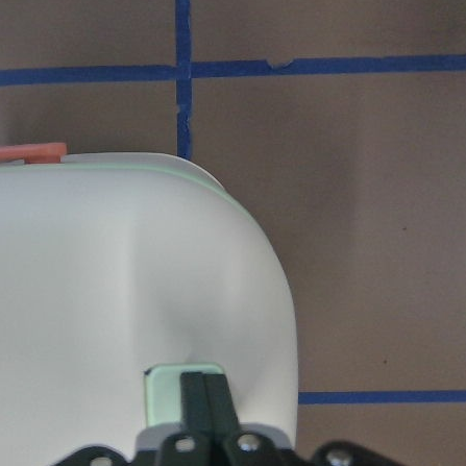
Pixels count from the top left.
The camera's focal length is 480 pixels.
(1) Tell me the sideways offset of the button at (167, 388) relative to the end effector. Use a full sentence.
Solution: I need to move sideways to line up with the button at (167, 388), and the move is 0.5 in to the left.
